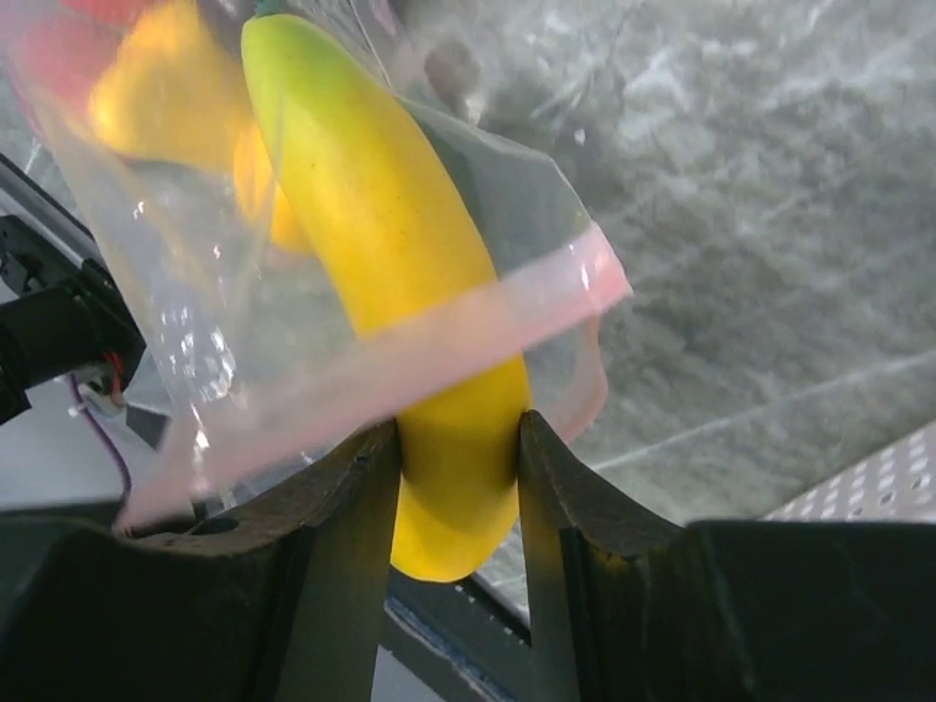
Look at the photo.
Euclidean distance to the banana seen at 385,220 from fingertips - 2.3 inches
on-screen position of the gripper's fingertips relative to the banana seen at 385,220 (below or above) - below
